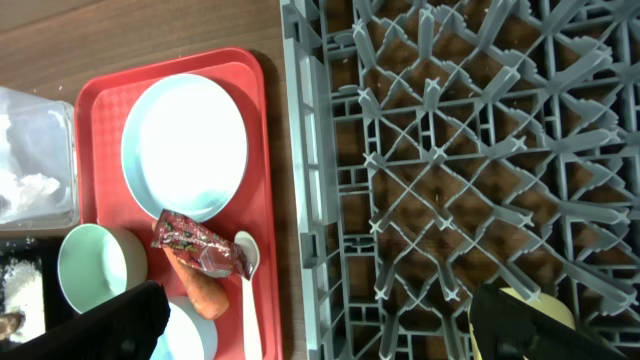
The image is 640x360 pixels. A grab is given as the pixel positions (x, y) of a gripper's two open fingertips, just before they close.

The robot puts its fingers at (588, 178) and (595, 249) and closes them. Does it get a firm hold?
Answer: Yes

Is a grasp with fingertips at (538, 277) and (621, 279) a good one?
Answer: No

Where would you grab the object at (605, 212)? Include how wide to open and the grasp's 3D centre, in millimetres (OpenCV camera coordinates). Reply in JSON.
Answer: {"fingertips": [[593, 235], [603, 190]], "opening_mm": 33, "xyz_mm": [203, 24, 232]}

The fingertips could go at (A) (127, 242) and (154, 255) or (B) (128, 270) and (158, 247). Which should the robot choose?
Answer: B

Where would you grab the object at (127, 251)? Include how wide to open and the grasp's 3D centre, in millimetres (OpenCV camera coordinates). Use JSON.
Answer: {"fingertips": [[124, 216], [150, 279]], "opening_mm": 90, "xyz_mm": [-233, 88, 418]}

